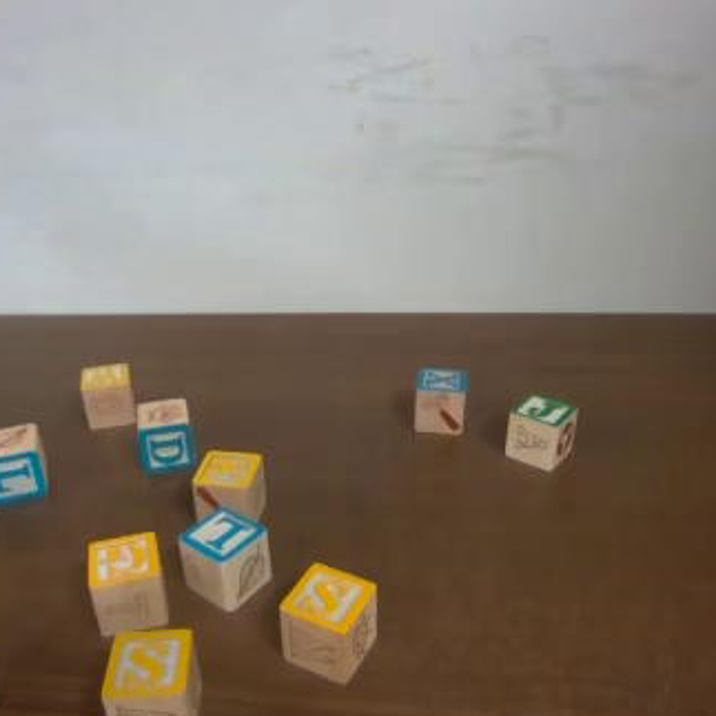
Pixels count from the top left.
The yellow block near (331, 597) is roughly 3 centimeters across.
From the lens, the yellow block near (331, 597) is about 29 centimeters away.
